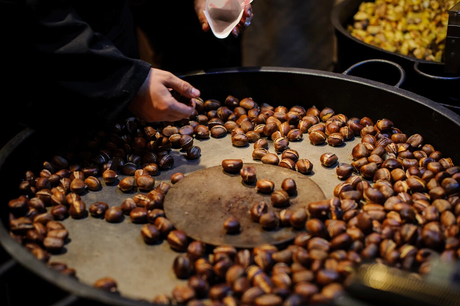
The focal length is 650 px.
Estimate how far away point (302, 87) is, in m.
1.534
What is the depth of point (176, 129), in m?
1.456
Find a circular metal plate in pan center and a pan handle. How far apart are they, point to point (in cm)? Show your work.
Circular metal plate in pan center: at (236, 201), depth ~ 124.3 cm
Pan handle: at (382, 62), depth ~ 148.5 cm
Offset across the image ~ 45.0 cm
Depth offset = 148.5 - 124.3 = 24.2 cm
Distance = sqrt(offset across the image**2 + depth offset**2) = sqrt(45.0**2 + 24.2**2) = 51.1 cm
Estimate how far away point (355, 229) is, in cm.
113.8
